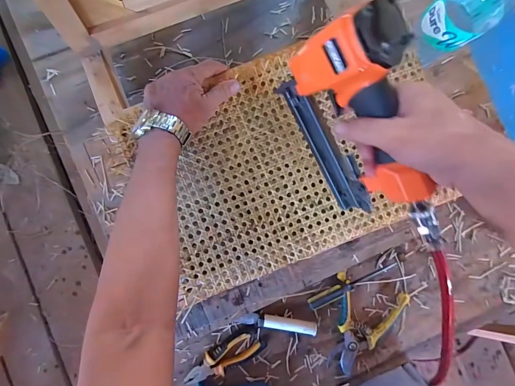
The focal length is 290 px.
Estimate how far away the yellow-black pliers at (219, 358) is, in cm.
53.3
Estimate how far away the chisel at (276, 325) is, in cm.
53.2
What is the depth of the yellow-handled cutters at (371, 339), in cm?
54.6
